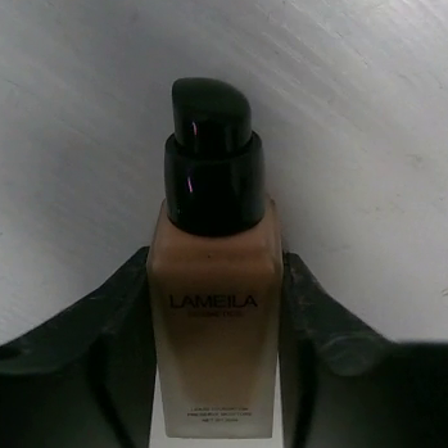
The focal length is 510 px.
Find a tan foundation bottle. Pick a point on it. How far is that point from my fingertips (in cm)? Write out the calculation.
Where the fingertips would meet: at (221, 263), depth ≈ 14.9 cm
Tan foundation bottle: at (216, 258), depth ≈ 11.4 cm
Forward = object depth - fingertip depth = 11.4 - 14.9 = -3.5 cm
Right of the fingertips ≈ 0.0 cm
Down from the fingertips ≈ -0.5 cm
Straight-line distance = √(forward² + right² + down²) = √((-3.5)² + 0.0² + (-0.5)²) = 3.5 cm
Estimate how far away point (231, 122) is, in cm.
10.7
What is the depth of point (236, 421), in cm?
14.2
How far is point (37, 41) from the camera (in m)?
0.120
